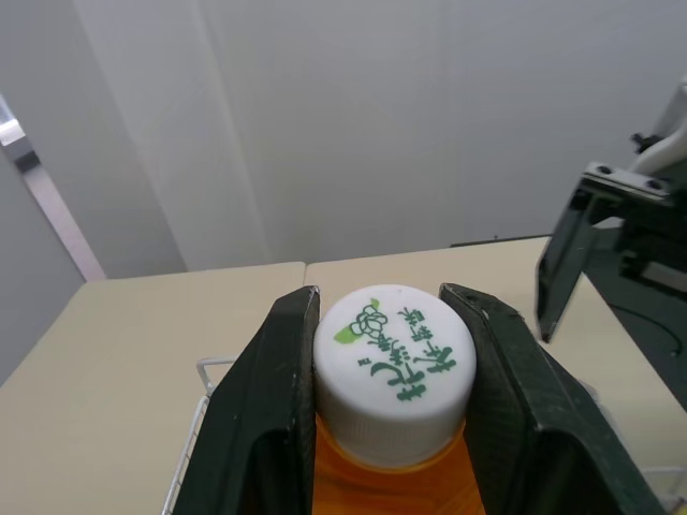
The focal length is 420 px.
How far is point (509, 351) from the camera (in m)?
0.068
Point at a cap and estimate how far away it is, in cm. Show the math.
Location: (394, 351)
Endpoints: (394, 285), (394, 467)
Apparent size = 467 - 285 = 182 px
Real size ≈ 3.5 cm
Distance = focal length * real size / apparent size = 420 * 3.5 / 182 = 8.1 cm
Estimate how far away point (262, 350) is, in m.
0.069
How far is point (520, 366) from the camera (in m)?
0.065
